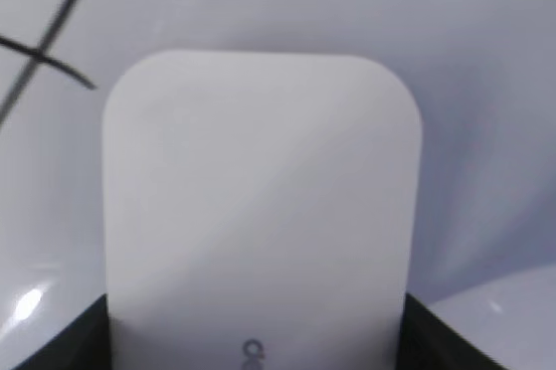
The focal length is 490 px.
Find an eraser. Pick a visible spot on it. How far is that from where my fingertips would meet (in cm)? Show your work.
Where the fingertips would meet: at (251, 321), depth ≈ 12.1 cm
Eraser: at (258, 225), depth ≈ 9.9 cm
Ahead = object depth - fingertip depth = 9.9 - 12.1 = -2.2 cm
Right of the fingertips ≈ 0.2 cm
Down from the fingertips ≈ -2.4 cm
Straight-line distance = √(ahead² + right² + down²) = √((-2.2)² + 0.2² + (-2.4)²) = 3.3 cm
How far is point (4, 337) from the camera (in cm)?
14.8
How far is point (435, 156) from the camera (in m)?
0.127
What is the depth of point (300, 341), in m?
0.103
